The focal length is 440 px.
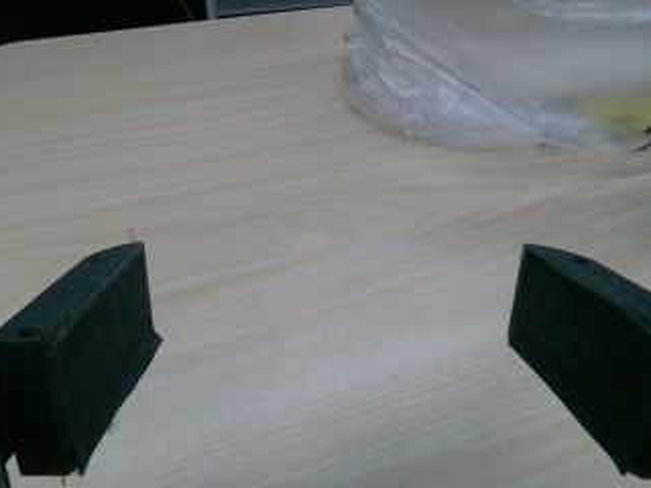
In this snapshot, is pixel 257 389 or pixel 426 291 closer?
pixel 257 389

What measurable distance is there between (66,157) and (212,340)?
16.3cm

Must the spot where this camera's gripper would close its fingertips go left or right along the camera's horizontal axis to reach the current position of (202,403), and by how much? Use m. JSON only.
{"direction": "left", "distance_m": 0.039}

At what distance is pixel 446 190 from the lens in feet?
0.73

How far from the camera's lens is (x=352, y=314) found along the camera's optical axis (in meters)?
0.16

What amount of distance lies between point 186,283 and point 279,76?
0.22 m

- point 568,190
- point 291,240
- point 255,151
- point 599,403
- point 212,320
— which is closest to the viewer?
point 599,403

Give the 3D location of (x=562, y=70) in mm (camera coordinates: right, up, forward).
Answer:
(109, 80, 211)

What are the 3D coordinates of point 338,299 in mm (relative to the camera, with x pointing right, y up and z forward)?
(5, -21, 167)

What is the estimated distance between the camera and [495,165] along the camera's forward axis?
0.24 meters

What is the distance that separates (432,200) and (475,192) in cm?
2.3

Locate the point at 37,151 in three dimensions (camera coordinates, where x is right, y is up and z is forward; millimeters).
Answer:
(-168, 54, 245)

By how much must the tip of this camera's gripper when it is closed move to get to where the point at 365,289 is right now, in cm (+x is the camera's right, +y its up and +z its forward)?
(1.4, -1.0, 5.7)

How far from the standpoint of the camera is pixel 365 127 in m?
0.27

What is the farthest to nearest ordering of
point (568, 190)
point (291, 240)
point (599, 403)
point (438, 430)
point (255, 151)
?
point (255, 151) > point (568, 190) > point (291, 240) > point (438, 430) > point (599, 403)

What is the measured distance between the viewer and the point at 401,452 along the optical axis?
0.12 metres

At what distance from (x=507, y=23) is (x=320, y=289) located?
146 mm

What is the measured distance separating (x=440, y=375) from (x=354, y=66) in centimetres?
20.7

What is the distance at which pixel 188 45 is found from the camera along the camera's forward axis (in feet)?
1.26

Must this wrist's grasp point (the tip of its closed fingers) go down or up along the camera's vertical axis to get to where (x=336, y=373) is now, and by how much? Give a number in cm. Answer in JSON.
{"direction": "down", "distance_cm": 3.4}

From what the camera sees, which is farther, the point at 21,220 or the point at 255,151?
the point at 255,151

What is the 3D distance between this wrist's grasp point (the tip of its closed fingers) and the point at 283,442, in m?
0.05

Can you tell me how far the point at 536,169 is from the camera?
0.782 feet

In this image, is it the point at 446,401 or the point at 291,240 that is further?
the point at 291,240

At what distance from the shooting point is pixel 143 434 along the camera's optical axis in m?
0.13

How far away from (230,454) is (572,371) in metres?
0.09

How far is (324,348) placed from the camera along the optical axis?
5.92 inches
